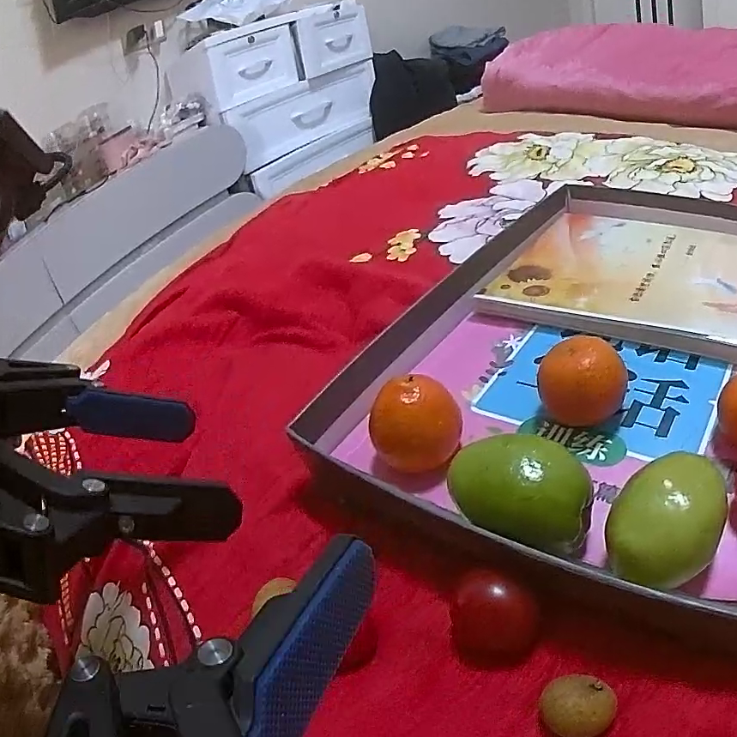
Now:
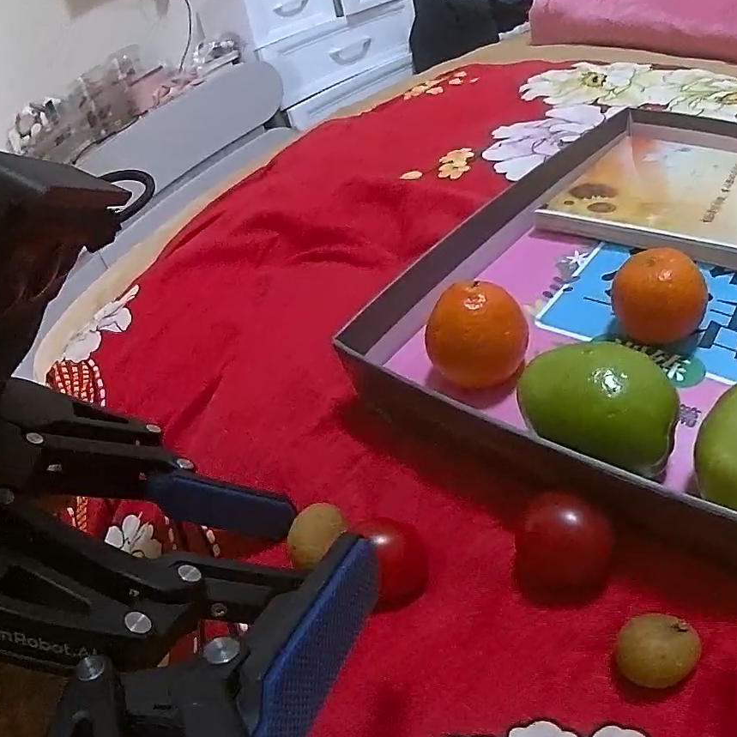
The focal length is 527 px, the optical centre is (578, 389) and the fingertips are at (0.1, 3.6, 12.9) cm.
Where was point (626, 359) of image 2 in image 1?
[542, 450]
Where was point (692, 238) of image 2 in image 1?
[619, 318]
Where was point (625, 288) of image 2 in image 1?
[548, 377]
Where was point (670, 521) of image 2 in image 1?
[585, 593]
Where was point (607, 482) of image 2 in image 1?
[526, 560]
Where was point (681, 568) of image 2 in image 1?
[601, 633]
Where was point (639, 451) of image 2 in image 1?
[553, 532]
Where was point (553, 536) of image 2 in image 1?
[483, 608]
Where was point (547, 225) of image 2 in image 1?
[485, 309]
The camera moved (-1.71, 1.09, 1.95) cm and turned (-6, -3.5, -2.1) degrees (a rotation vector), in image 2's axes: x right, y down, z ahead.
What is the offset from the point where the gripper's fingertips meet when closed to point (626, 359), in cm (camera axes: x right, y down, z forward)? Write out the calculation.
Match in image 1: (542, 450)
Lens distortion: small
Without the rotation = (542, 450) rotated by (6, 3.5, 2.1) degrees = (573, 394)
Parallax in x = 573 - 626 = -53 px
Pixels from centre = 573 - 578 = -5 px
Depth = (focal length × move right - pixels from centre × move ahead) / parallax = (527 × (-1.71) - (-5) × 1.95) / (-53) = (-901.17 - (-9.75)) / (-53) = -891.42 / (-53) = 16.8 cm
Right of the camera = (x - centre x) × depth / focal length = (626 - 578) × 16.8 / 527 = 1.5 cm
Down from the camera = (y - centre y) × depth / focal length = (359 - 389) × 16.8 / 527 = -1.0 cm
From the fingertips = (right, down, depth) - fingertips = (1.5, -1.0, 16.8) - (0.1, 3.6, 12.9) = (1.4, -4.6, 3.9) cm
Is that point where the fingertips would close? no
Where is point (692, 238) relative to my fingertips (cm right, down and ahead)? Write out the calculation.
Match in image 1: (619, 318)
Lens distortion: too large to triangulate
Estimated depth ≈ 25.8 cm
Right of the camera ≈ 5.8 cm
Down from the camera ≈ -7.8 cm
From the fingertips = (right, down, depth) - fingertips = (5.8, -7.8, 25.8) - (0.1, 3.6, 12.9) = (5.7, -11.4, 12.9) cm
Is that point where the fingertips would close? no
